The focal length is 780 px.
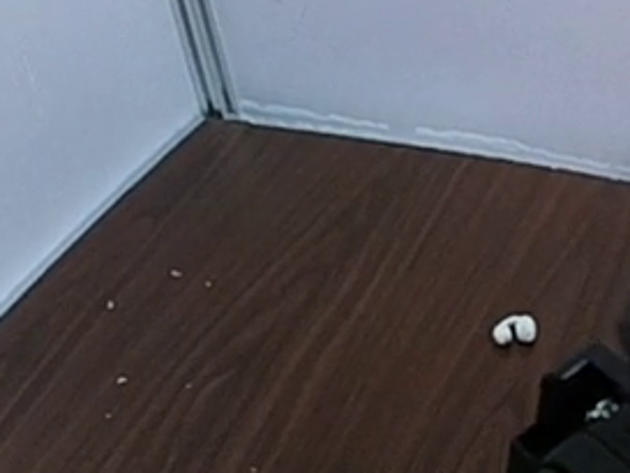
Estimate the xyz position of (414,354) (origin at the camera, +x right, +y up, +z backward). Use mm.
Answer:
(65, -77, -505)

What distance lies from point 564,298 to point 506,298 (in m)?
0.040

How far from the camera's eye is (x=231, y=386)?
1.690 ft

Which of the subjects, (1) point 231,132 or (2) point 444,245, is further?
(1) point 231,132

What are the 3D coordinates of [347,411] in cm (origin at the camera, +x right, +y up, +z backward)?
(2.0, -10.9, -47.7)

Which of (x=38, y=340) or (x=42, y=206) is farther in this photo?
(x=42, y=206)

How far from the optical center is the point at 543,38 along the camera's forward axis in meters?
0.627

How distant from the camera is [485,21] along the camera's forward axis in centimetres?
64.9

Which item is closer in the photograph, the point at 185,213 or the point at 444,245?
the point at 444,245

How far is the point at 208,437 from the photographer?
48.4 centimetres

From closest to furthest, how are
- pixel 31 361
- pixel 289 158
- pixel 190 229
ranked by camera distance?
pixel 31 361 → pixel 190 229 → pixel 289 158

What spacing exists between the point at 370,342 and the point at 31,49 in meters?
0.395

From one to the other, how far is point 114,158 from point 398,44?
29.7 centimetres

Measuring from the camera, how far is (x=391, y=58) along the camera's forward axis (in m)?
0.727

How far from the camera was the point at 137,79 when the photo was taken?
765 mm

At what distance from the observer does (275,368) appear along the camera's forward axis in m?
0.521

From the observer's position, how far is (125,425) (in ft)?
1.661

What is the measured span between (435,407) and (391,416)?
28mm

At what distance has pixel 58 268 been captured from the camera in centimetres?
66.7

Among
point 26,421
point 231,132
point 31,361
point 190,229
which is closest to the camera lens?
point 26,421

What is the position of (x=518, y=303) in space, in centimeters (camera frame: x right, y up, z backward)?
(14.0, -4.6, -52.1)

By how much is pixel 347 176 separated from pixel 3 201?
30.4 cm

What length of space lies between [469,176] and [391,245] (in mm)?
106
